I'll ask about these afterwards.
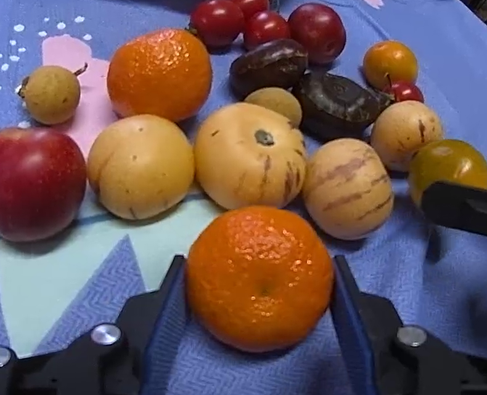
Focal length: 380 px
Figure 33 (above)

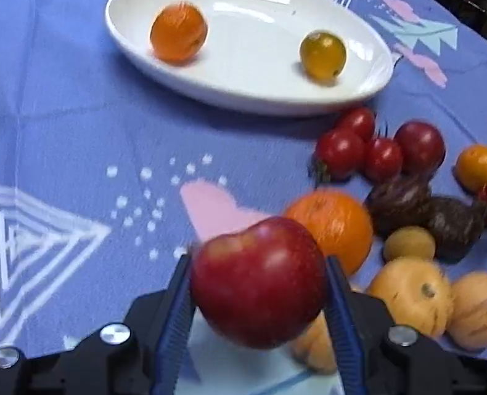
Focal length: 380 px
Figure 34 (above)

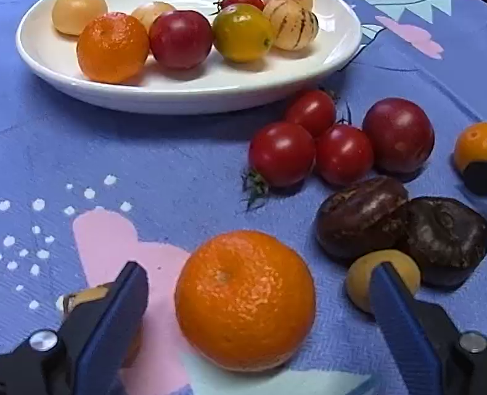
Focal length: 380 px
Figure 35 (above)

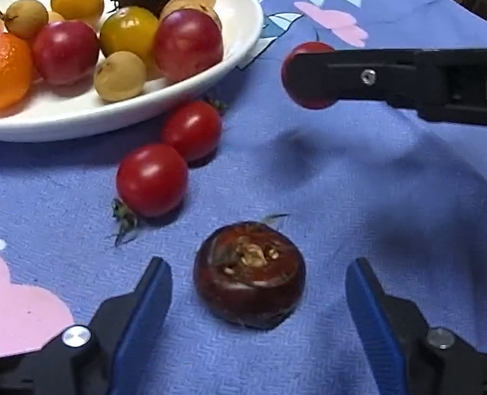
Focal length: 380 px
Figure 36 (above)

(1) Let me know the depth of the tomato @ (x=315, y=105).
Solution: About 5.4 inches
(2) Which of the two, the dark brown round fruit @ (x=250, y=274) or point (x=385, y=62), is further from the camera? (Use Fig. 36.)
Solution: The dark brown round fruit @ (x=250, y=274)
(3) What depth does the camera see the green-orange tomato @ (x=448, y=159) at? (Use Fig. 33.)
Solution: About 5.6 inches
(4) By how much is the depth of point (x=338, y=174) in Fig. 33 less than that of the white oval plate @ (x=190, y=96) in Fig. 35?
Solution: 1.2 inches
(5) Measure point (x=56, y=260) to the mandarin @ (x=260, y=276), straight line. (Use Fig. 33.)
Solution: About 2.7 inches
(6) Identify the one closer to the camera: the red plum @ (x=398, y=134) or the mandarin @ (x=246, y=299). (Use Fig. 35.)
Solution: The mandarin
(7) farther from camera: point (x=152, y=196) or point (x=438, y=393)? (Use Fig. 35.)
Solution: Point (x=152, y=196)
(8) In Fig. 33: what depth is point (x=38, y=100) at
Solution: About 5.3 inches
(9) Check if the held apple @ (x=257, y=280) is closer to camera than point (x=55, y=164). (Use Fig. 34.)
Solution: Yes
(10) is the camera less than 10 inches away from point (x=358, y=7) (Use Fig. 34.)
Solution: No
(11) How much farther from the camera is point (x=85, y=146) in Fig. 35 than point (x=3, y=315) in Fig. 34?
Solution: 1.9 inches
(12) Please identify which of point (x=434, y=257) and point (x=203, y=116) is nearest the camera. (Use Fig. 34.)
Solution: Point (x=434, y=257)
